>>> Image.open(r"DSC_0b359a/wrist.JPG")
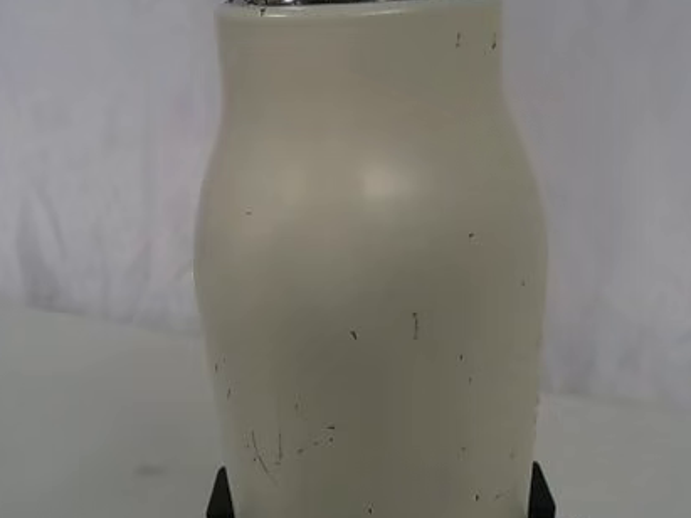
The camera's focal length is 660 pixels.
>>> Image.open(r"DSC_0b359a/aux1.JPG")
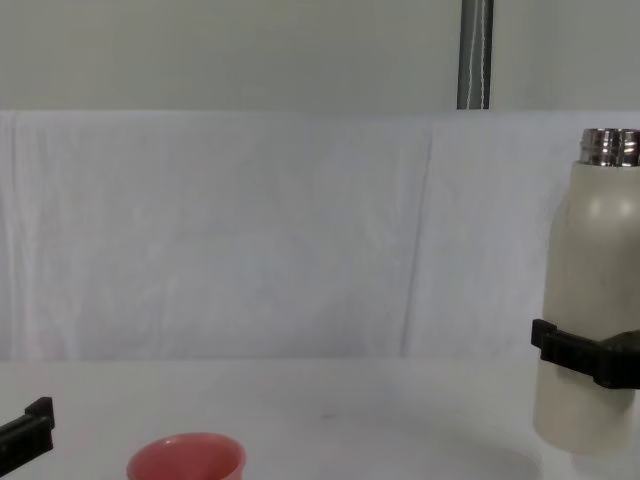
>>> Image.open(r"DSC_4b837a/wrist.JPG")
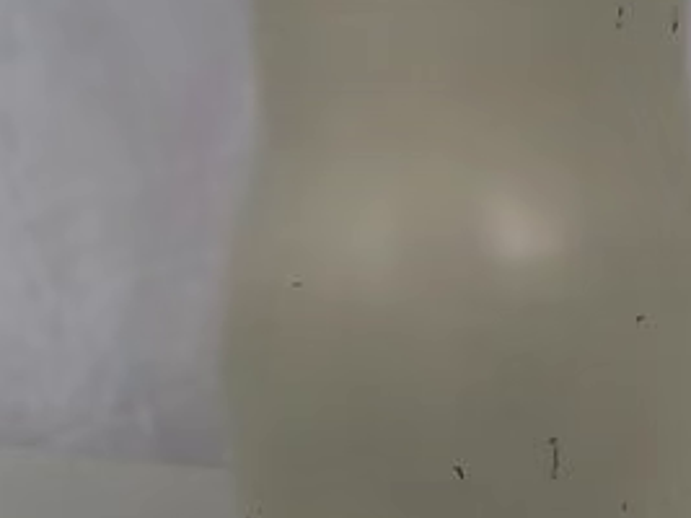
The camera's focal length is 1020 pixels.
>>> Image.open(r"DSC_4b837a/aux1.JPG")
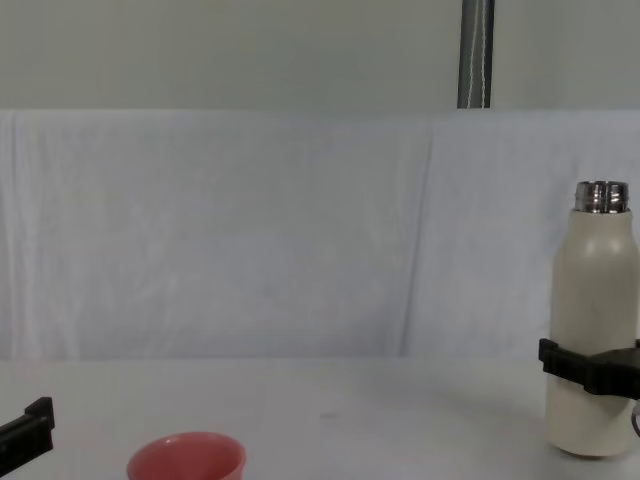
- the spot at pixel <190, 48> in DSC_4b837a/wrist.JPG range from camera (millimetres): 450
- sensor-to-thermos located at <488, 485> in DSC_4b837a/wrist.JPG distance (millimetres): 109
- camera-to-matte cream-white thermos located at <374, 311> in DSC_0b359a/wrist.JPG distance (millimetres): 109
